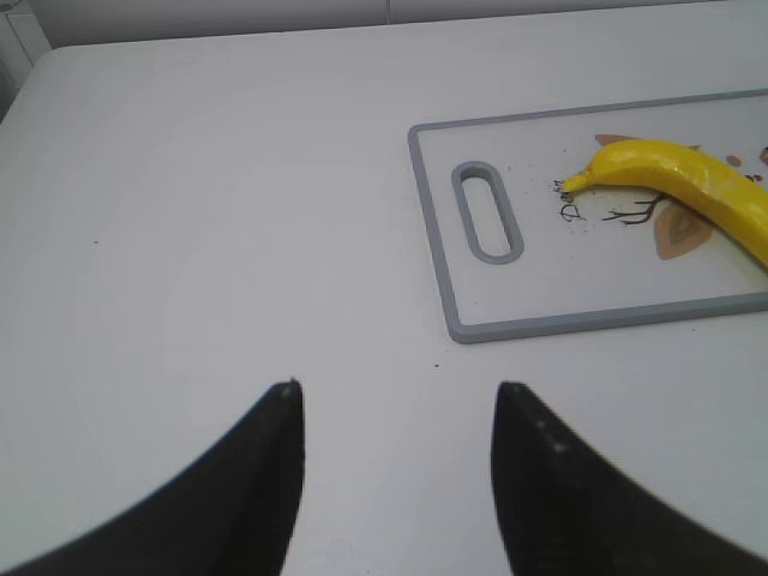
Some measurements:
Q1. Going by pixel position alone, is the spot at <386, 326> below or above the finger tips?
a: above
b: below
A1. a

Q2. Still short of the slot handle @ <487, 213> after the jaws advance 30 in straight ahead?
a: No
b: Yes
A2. a

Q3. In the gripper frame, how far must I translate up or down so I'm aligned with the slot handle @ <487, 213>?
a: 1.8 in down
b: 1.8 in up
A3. a

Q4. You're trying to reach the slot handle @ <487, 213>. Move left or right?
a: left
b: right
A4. b

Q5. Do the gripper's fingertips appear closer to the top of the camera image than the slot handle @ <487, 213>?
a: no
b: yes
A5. a

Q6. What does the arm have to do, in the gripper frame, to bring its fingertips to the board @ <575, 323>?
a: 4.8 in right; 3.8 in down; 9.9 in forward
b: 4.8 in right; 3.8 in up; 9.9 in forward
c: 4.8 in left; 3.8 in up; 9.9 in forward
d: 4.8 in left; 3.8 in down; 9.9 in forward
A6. a

